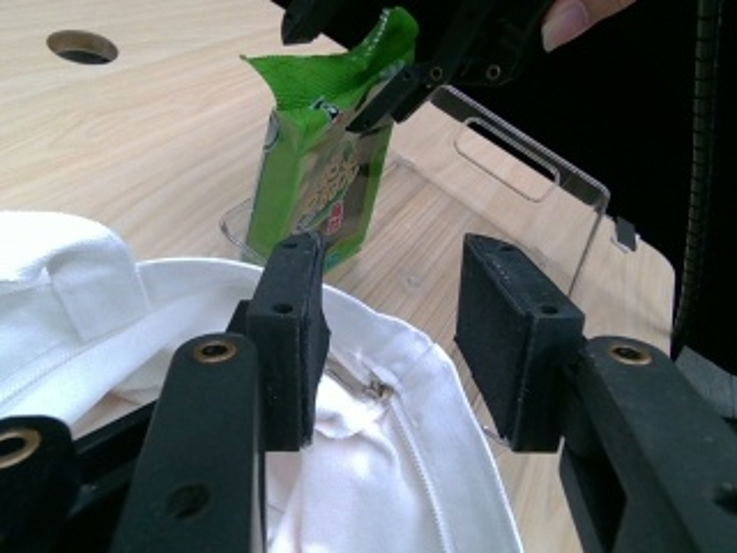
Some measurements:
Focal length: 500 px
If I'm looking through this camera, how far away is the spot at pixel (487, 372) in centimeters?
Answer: 9.9 centimetres
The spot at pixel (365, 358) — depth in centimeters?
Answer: 18.9 centimetres
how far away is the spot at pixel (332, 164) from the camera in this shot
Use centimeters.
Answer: 23.1 centimetres
